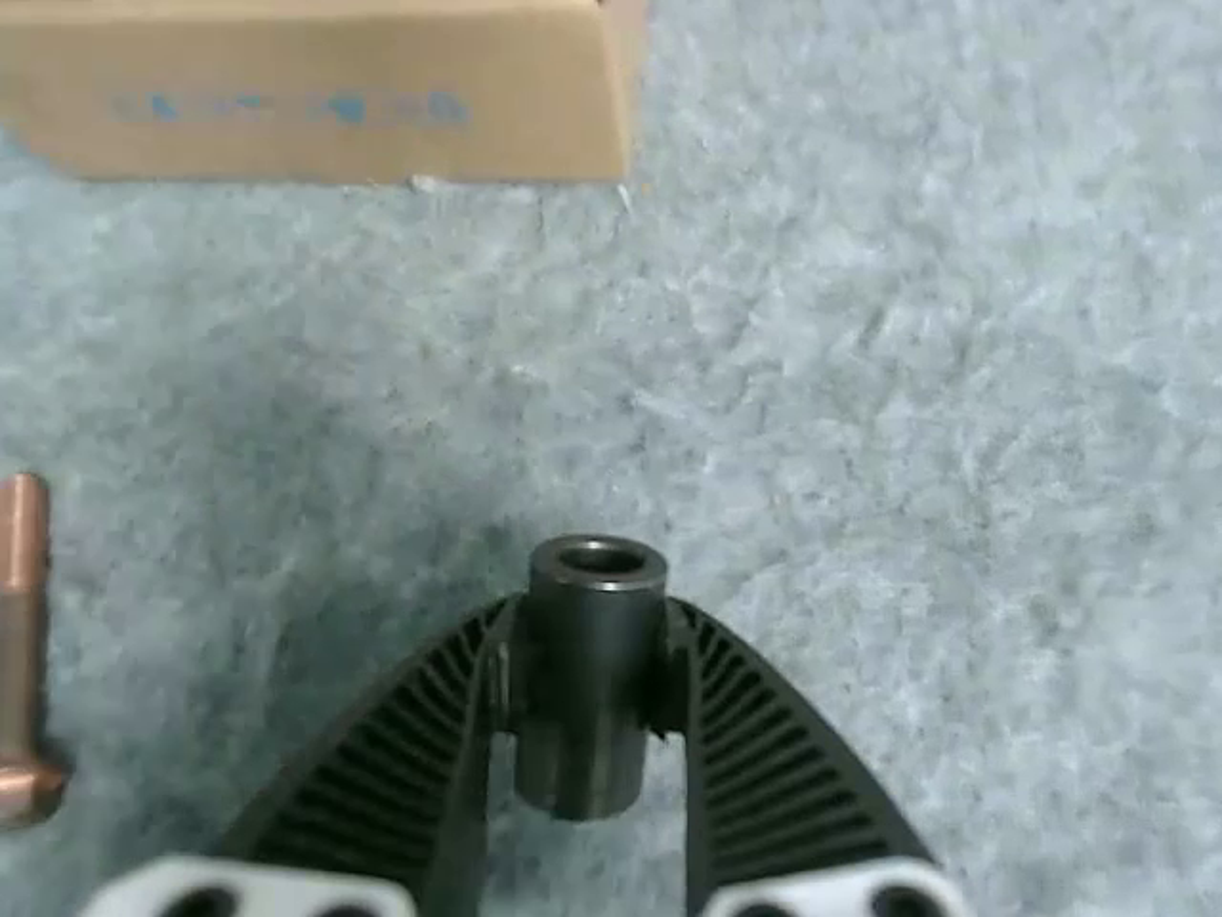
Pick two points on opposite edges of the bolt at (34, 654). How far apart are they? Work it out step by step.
Real size ~ 7.3 cm
Edges: (34, 474), (34, 824)
Apparent size = 824 - 474 = 350 px
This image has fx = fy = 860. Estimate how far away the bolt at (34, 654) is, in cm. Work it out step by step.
Distance = focal length * real size / apparent size = 860 * 7.3 / 350 = 17.9 cm
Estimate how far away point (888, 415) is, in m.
0.177
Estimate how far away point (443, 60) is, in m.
0.176
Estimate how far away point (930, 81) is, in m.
0.207
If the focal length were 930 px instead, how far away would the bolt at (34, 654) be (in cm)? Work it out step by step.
Distance = focal length * real size / apparent size = 930 * 7.3 / 350 = 19.4 cm
